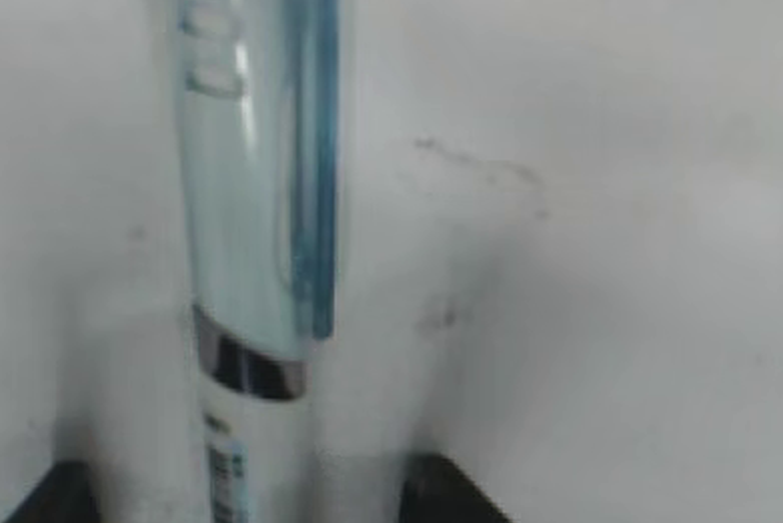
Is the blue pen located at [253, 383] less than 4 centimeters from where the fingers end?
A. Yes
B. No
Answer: A
